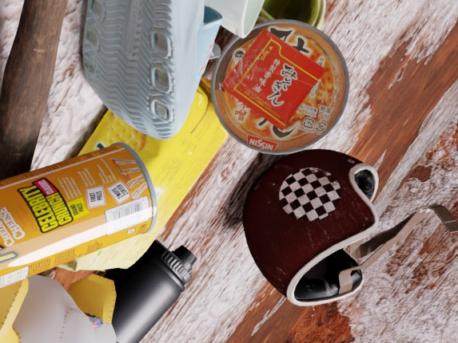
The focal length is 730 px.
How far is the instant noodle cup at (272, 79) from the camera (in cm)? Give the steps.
Edges: (211, 87), (349, 87)
True span ≈ 13.5 cm
Span in pixels = 349 − 211 = 138 px
Depth = focal length × true span / span in pixels = 730 × 13.5 / 138 = 71.4 cm
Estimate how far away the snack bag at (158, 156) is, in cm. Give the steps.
Edges: (203, 80), (68, 270)
True span ≈ 23.1 cm
Span in pixels = √((203 − 68)² + (270 − 80)²) = 233 px
Depth = focal length × true span / span in pixels = 730 × 23.1 / 233 = 72.4 cm
